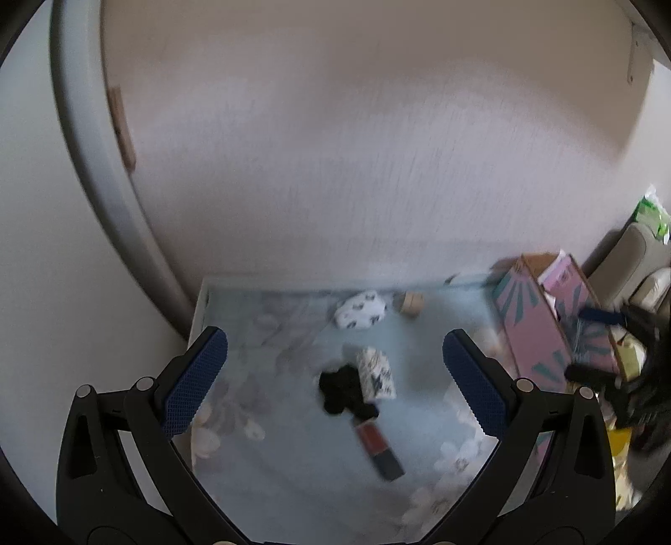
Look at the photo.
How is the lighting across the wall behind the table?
The wall is lit softly and unevenly, with a shadow across its upper part and a brighter patch at the right.
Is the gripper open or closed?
The gripper is open, with its two jaws spread apart.
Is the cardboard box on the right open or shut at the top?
Open at the top
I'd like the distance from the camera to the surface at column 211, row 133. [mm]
Roughly 196 mm
